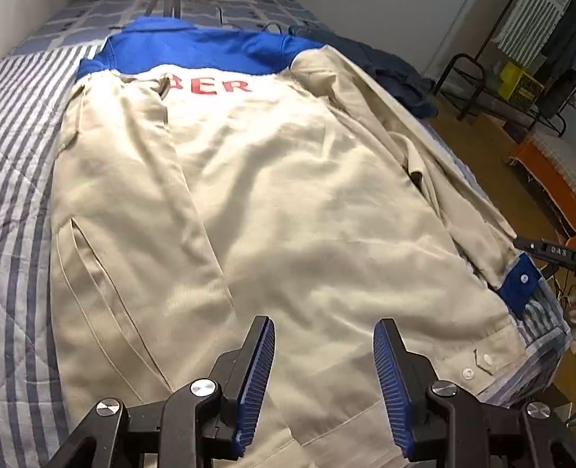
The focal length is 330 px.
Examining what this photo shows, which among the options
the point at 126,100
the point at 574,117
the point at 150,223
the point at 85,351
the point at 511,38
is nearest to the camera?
the point at 85,351

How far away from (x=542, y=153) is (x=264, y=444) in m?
2.13

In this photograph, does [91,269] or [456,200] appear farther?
[456,200]

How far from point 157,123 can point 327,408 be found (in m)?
0.31

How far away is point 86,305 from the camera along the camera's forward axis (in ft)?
0.62

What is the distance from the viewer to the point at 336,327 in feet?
0.81

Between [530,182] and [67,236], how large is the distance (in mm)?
2164

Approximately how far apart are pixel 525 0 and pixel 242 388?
2320mm

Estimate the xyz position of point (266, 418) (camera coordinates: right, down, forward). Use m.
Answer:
(-0.016, 0.114, 0.180)

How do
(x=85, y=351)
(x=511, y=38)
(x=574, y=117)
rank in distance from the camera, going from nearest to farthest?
(x=85, y=351) < (x=511, y=38) < (x=574, y=117)

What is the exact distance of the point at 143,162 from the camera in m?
0.28

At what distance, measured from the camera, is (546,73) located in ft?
5.32

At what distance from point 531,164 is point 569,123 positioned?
5.146 feet

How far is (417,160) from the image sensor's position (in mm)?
400

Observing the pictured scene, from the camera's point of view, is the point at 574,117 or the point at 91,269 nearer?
the point at 91,269

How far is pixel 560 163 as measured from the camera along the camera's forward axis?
1.39 m

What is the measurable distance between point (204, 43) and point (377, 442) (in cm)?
65.7

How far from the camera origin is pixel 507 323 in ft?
0.93

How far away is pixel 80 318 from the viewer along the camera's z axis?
183 millimetres

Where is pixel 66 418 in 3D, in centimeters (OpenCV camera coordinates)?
(-15.4, 12.0, 15.5)

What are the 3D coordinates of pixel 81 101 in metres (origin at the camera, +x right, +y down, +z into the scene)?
(-0.247, -0.156, 0.306)

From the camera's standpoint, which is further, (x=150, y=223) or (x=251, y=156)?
(x=251, y=156)

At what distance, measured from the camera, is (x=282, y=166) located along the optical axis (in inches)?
14.19
